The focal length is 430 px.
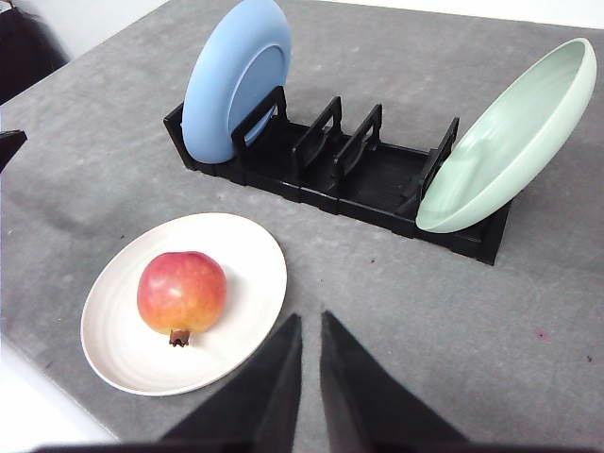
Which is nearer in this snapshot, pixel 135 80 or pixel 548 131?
pixel 548 131

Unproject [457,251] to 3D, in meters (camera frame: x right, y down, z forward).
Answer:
(0.145, 0.026, 0.422)

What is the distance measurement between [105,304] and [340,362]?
0.41 m

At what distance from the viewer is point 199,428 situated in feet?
0.20

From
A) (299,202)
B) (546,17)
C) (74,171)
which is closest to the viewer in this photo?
(299,202)

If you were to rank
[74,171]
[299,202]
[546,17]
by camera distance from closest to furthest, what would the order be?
[299,202]
[74,171]
[546,17]

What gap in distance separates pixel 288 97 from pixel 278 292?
0.36 meters

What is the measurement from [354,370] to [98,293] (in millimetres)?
421

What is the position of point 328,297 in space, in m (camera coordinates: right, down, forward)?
(0.018, 0.071, 0.415)

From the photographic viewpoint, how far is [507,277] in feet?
1.30

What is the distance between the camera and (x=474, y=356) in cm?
35.5

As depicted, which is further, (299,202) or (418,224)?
(299,202)

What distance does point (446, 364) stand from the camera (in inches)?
13.97

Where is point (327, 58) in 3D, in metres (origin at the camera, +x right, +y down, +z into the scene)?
(0.028, -0.277, 0.712)

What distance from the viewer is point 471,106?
1.874 ft

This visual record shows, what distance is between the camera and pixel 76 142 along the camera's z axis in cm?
66.1

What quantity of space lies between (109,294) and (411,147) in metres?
0.39

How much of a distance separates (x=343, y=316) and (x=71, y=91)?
68.3 centimetres

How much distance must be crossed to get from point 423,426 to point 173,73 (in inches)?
31.71

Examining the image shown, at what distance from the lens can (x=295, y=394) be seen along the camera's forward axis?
95 millimetres

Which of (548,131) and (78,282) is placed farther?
(78,282)

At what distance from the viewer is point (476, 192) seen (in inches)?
16.26

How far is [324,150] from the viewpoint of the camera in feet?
1.77
